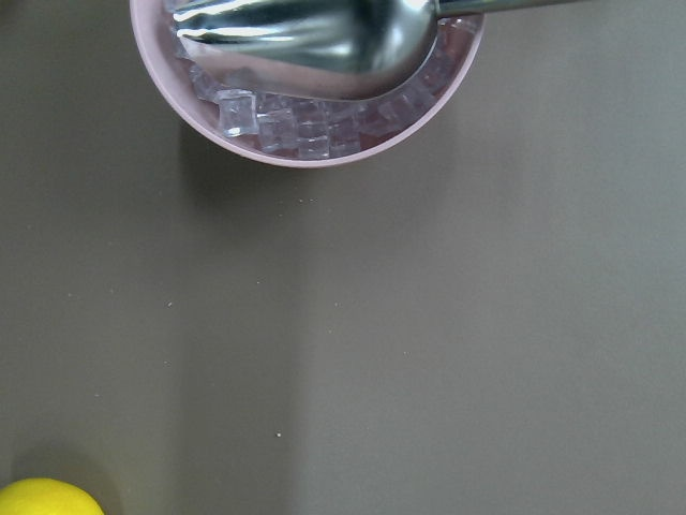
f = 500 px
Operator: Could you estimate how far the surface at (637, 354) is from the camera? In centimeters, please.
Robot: The depth is 35.8 centimeters.
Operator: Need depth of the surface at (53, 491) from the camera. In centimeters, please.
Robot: About 34.5 centimeters.
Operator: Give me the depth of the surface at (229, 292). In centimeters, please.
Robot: It's about 37.1 centimeters away.
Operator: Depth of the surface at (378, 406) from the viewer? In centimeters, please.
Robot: The camera is 36.4 centimeters from the surface at (378, 406).
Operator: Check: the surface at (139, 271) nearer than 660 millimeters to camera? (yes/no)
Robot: Yes.
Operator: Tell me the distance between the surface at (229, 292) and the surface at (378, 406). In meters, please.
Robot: I'd say 0.139 meters.
